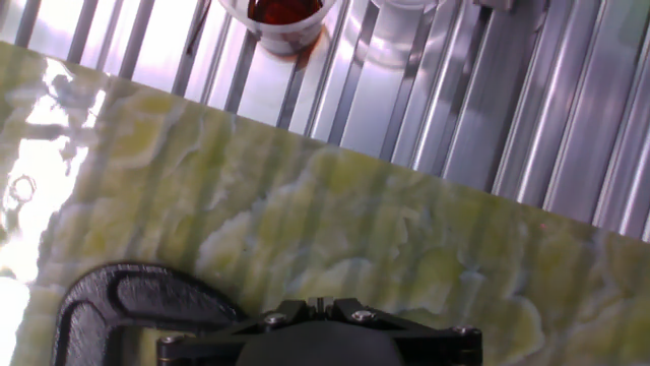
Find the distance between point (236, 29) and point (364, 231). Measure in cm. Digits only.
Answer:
17
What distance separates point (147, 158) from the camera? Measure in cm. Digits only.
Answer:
31
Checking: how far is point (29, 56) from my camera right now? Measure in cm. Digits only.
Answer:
31
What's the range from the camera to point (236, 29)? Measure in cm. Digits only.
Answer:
32
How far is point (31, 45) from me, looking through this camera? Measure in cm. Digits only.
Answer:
31
